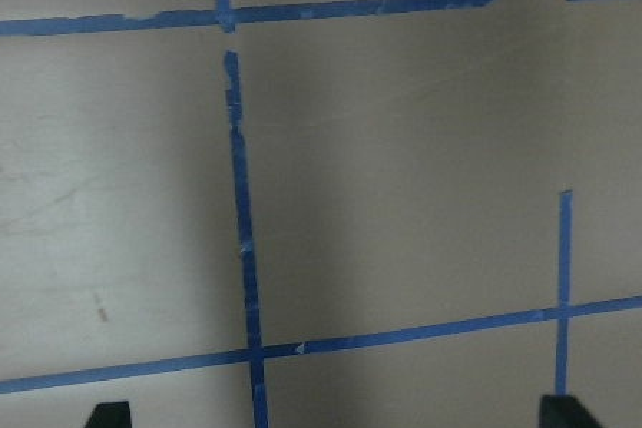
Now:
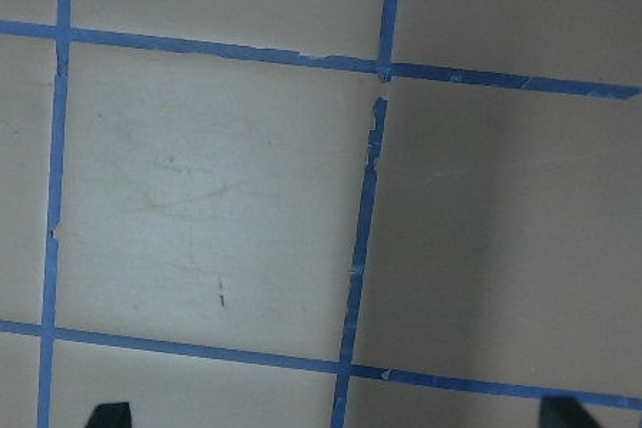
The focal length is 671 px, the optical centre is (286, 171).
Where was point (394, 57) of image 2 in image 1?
[234, 2]
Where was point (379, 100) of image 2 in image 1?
[227, 55]
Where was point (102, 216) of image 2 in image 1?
out of view
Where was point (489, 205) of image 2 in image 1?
[370, 145]
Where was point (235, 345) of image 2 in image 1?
[128, 359]
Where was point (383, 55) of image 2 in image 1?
[221, 1]
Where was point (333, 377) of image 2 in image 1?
[245, 365]
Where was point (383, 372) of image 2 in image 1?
[297, 347]
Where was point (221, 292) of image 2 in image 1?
[99, 306]
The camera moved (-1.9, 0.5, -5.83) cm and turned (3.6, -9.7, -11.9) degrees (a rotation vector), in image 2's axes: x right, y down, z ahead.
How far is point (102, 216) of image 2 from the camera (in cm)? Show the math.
Same point in image 1: out of view, so can't triangulate
Depth ≈ 51.5 cm
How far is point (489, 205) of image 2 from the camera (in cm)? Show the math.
Same point in image 1: (370, 145)
Lens distortion: small
Corrected for the turn = (370, 145) rotated by (-3.6, 9.7, 11.9) degrees = (488, 217)
Disparity in y = 217 − 205 = 12 px
Pixels from centre = 217 − 171 = 46 px
Depth = (focal length × move down − pixels from centre × move ahead) ÷ disparity = (671 × 0.5 − 46 × (-5.83)) ÷ 12 = (335.5 − (-268.18)) ÷ 12 = 603.68 ÷ 12 = 50.3 cm
